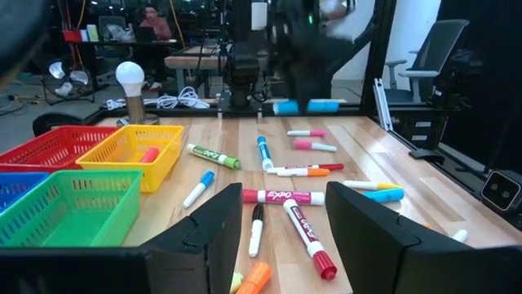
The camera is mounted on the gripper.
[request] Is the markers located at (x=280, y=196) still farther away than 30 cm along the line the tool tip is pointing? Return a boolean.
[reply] false
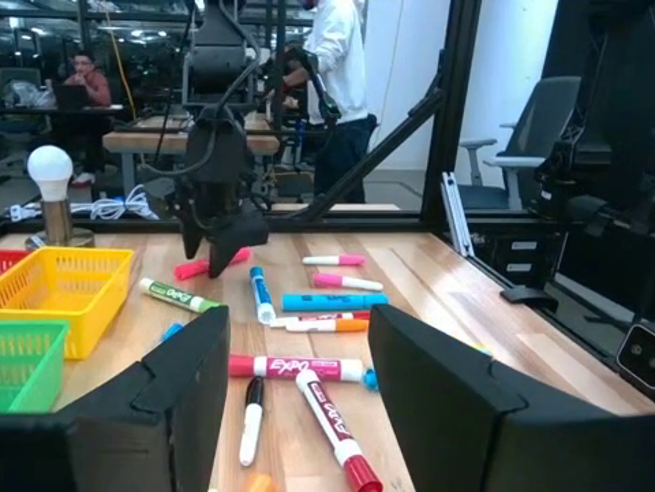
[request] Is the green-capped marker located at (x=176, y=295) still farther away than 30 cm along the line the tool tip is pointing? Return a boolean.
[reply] true
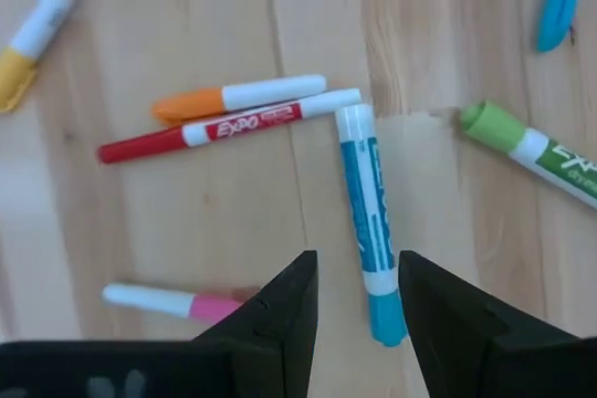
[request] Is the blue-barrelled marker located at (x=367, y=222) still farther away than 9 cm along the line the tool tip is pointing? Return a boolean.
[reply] false
